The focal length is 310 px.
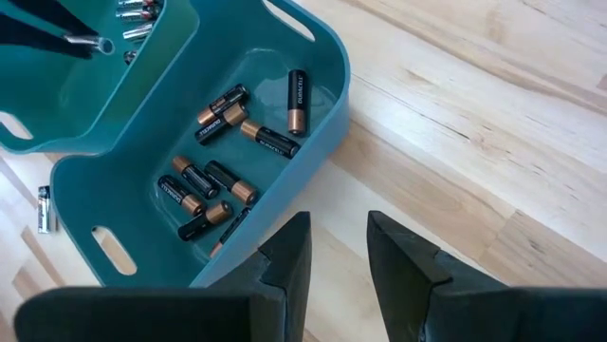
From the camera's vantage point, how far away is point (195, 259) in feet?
0.84

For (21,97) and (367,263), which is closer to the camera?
(367,263)

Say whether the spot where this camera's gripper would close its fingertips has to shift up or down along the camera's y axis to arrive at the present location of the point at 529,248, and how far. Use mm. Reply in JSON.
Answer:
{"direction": "down", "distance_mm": 28}

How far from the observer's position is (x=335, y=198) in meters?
0.23

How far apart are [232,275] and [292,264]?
0.043ft

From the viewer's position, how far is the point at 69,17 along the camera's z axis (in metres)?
0.24

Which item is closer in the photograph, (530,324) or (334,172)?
(530,324)

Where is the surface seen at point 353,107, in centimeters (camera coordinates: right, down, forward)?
(3.6, -5.0, 23.7)

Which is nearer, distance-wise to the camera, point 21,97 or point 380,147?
point 380,147

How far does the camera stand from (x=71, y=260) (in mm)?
311

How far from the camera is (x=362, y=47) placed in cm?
24.0

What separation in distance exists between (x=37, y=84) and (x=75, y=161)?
162mm

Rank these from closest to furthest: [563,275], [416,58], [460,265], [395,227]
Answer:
[460,265]
[395,227]
[563,275]
[416,58]

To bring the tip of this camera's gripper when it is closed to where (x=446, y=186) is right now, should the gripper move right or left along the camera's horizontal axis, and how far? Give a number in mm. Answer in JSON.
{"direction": "right", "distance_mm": 85}

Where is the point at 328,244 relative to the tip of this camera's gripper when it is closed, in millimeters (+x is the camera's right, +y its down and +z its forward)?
(6, 34, 121)

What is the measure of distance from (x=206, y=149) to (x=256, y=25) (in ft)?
0.36

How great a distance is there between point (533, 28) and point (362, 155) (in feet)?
0.46

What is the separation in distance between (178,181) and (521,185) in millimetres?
262

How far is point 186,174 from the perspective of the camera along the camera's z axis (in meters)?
0.26

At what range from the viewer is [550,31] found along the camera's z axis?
20.0cm

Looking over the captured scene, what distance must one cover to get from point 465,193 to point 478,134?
41 millimetres

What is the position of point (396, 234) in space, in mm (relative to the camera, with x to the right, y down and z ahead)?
(25, 17, 84)

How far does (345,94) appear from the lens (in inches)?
6.08

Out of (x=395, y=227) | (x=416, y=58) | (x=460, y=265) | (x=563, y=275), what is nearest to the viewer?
(x=460, y=265)

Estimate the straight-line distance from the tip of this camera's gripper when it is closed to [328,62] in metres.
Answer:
0.13

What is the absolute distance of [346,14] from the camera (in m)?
0.25

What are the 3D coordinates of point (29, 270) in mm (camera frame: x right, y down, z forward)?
(-296, 104, 329)
